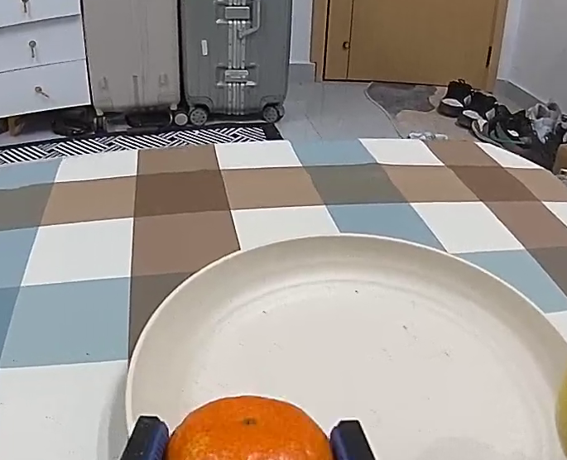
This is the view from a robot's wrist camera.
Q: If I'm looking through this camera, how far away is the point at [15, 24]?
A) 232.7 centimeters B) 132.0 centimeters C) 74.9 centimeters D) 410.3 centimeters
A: B) 132.0 centimeters
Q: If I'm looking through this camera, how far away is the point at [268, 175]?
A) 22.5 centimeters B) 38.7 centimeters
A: B) 38.7 centimeters
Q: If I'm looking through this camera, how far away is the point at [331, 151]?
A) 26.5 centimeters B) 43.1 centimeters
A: B) 43.1 centimeters
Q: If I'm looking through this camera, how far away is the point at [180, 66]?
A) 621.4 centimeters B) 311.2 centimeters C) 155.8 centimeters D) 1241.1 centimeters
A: C) 155.8 centimeters
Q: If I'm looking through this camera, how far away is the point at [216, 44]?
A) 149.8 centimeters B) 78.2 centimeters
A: A) 149.8 centimeters
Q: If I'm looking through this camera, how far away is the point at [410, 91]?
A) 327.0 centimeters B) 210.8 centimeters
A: B) 210.8 centimeters
